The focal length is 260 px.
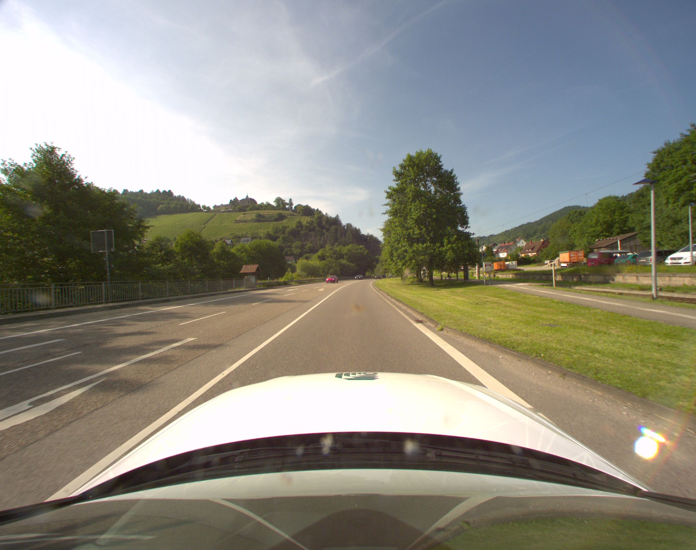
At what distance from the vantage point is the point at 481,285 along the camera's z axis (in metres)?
23.2

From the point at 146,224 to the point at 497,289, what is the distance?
33863 mm

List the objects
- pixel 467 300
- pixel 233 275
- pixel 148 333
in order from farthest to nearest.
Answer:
pixel 233 275 → pixel 467 300 → pixel 148 333

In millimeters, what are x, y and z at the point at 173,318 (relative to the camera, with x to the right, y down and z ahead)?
(-6807, 1683, 9897)

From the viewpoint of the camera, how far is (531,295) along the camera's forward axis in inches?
536

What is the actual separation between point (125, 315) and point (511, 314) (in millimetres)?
14785

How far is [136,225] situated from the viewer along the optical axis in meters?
25.0

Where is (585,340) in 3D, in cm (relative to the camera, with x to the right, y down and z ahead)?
(469, 133, 525)

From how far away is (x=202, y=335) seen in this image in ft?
22.6

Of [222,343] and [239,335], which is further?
[239,335]

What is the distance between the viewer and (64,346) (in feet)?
19.6

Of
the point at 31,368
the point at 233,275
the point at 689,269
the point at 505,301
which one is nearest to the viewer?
the point at 31,368

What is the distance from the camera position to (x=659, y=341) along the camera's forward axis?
497 cm

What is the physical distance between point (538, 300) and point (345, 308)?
8.58 metres

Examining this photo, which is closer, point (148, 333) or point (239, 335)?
point (239, 335)

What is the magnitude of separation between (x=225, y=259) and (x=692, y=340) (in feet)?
214

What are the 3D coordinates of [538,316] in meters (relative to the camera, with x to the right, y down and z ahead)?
(5.88, 1.35, 8.23)

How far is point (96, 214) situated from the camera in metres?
20.1

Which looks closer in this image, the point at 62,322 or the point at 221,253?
the point at 62,322

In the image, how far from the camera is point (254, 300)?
676 inches

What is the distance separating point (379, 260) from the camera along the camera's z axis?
1535 inches

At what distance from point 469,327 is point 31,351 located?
32.9ft

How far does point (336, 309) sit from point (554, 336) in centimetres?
790
